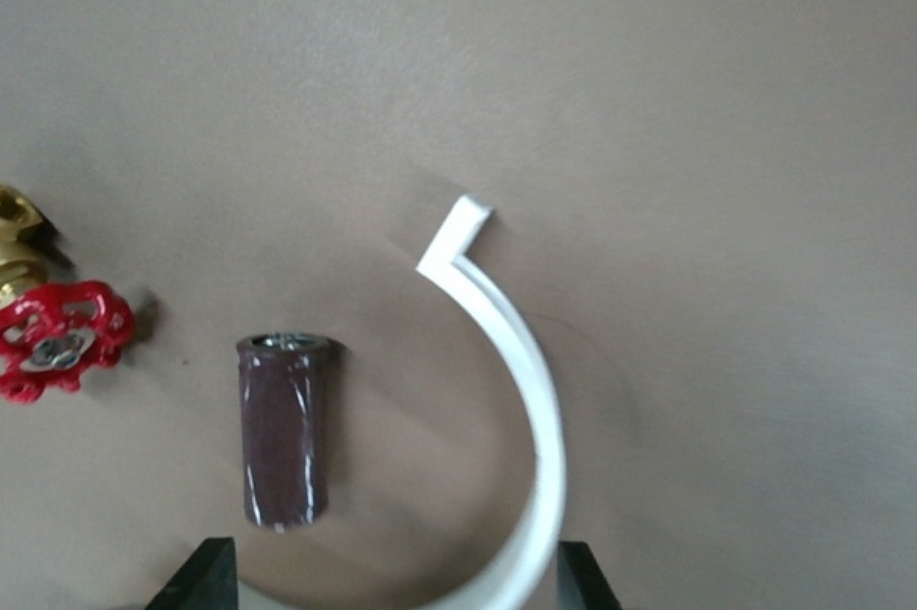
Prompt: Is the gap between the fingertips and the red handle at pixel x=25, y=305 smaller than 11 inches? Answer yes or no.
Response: Yes

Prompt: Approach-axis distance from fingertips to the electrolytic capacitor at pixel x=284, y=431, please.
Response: Approx. 0.03 metres

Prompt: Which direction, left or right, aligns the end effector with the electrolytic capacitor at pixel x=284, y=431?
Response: Left

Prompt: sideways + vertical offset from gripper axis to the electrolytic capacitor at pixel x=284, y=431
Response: Left by 0.04 metres and up by 0.03 metres

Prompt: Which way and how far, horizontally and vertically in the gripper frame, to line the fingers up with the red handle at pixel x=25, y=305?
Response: Left by 0.11 metres and up by 0.07 metres

